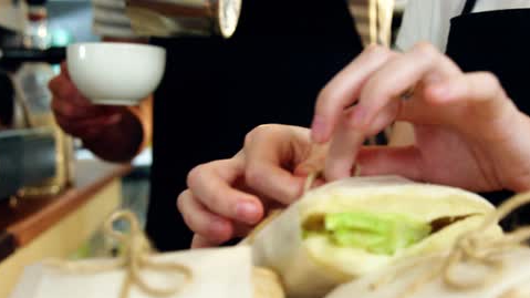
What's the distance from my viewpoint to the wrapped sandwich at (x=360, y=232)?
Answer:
Its depth is about 559 millimeters.
